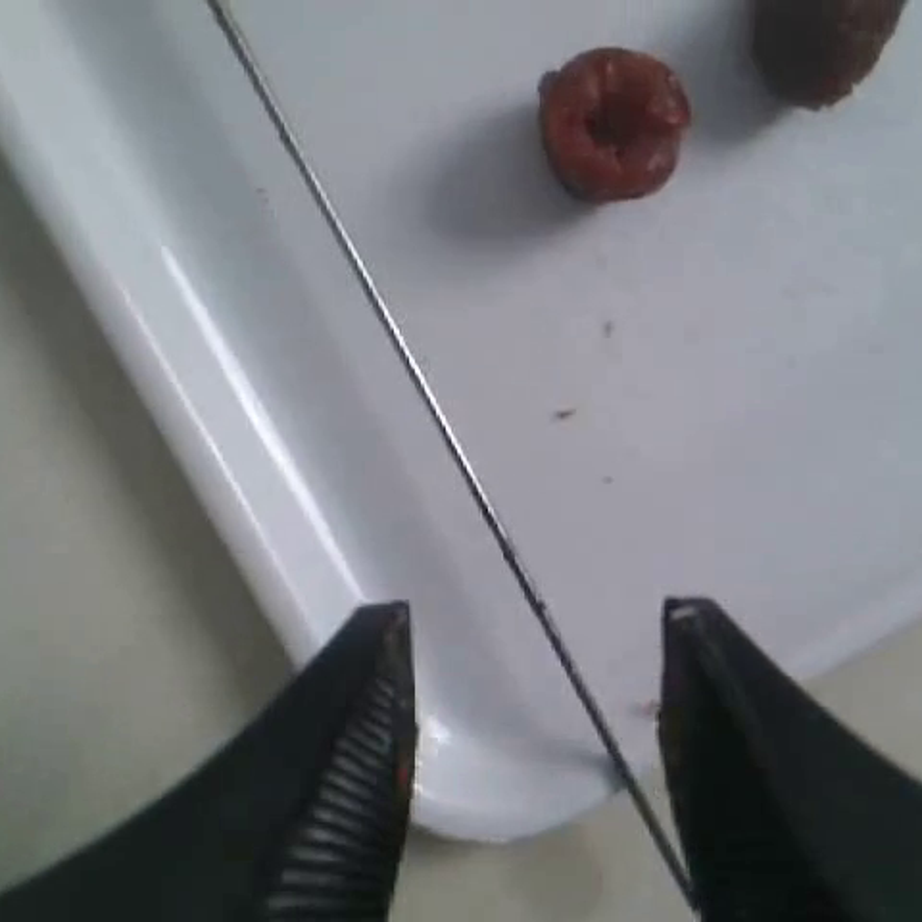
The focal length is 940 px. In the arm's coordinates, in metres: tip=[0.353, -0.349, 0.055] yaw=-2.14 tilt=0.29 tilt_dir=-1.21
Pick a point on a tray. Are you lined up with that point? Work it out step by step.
Tray: at (809, 385)
Where the gripper would land: (477, 540)
Gap right in the picture ≈ 0.067 m
Gap up in the picture ≈ 0.029 m
Picture right, in the arm's axes = (cos(yaw), sin(yaw)) = (cos(-2.14), sin(-2.14)) = (-0.539, -0.842)
Picture up, in the arm's axes = (-sin(yaw), cos(yaw)) = (0.842, -0.539)
Move = gap right × picture right + gap up × picture up = 0.067 × (-0.539, -0.842) + 0.029 × (0.842, -0.539) = (-0.012, -0.072) m
Goal = tip + move = (0.353, -0.349) + (-0.012, -0.072) = (0.341, -0.421) m
Length of the move = √((-0.012)² + (-0.072)²) = 0.073 m
Lined up (within 0.02 m)? 0.073 ≥ 0.02, so no
